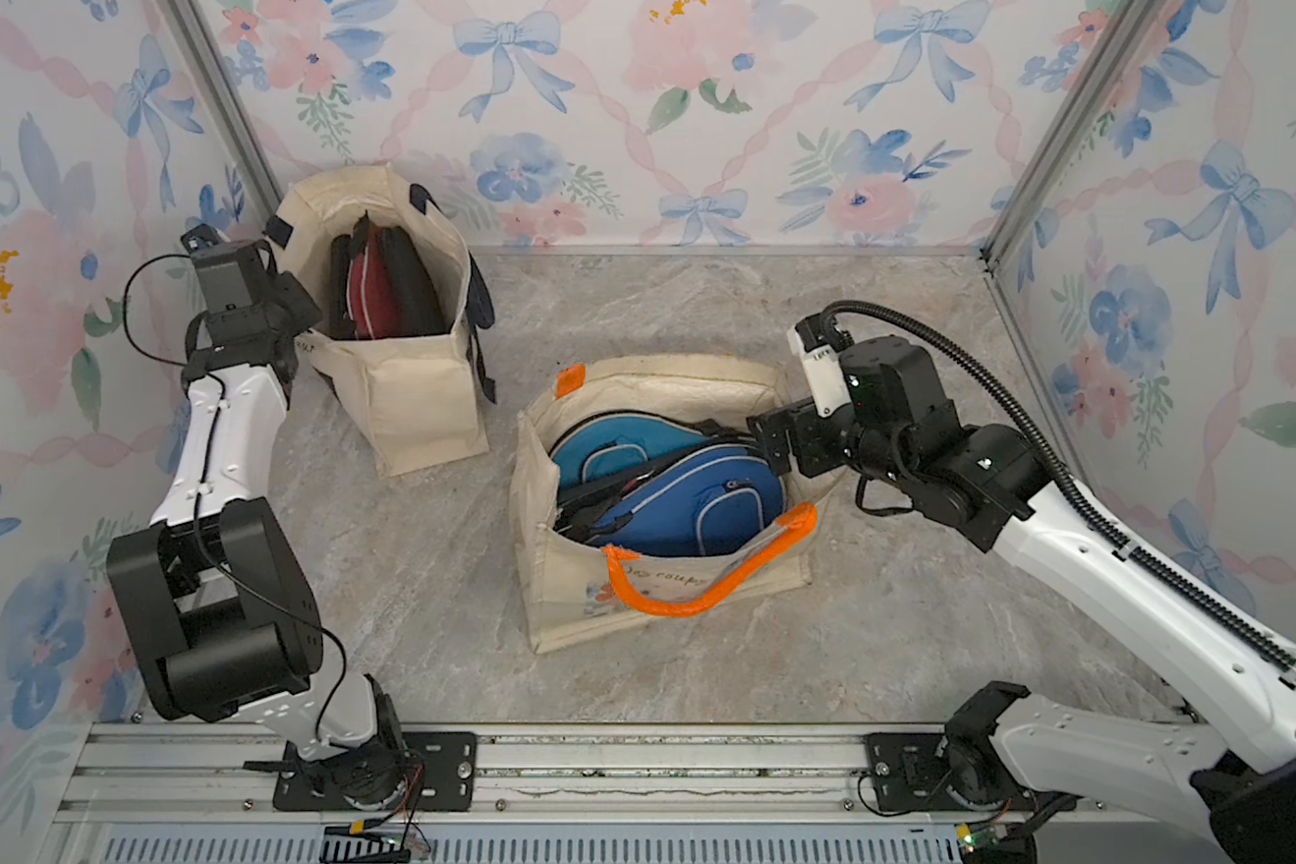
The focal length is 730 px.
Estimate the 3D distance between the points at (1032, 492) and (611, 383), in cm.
43.9
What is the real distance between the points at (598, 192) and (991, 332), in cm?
65.1
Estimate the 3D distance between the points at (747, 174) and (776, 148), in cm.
6.0
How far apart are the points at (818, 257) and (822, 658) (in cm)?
64.6
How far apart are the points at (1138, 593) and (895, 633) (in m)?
0.44
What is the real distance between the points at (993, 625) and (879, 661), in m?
0.15
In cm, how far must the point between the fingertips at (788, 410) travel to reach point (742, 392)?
5.7
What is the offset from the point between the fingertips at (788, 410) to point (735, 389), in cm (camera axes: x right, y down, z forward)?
-5.1, -1.9, 3.4
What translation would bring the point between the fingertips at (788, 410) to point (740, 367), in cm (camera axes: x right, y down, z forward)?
-4.7, -4.5, 2.7
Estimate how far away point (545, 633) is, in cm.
82.9
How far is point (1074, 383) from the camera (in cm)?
107.8
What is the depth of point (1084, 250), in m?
1.05
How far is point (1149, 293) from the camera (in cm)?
92.5
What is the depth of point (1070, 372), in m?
1.09
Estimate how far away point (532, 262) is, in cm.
123.8
